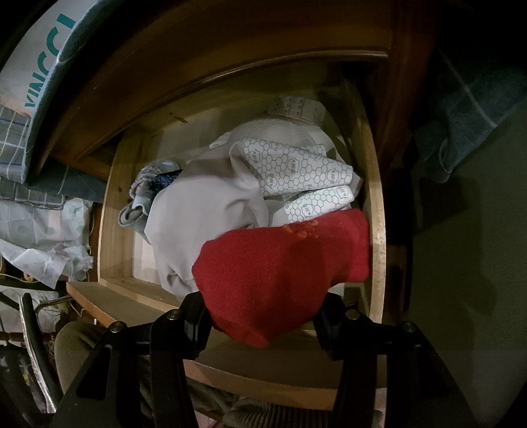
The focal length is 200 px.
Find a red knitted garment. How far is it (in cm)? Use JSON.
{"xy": [280, 266], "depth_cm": 8.5}
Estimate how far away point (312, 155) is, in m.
0.132
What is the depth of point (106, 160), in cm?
25.6
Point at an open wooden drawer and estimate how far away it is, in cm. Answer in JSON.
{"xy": [375, 203], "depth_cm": 13.0}
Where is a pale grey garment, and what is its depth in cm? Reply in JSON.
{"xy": [197, 210], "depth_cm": 13.8}
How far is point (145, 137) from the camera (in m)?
0.315
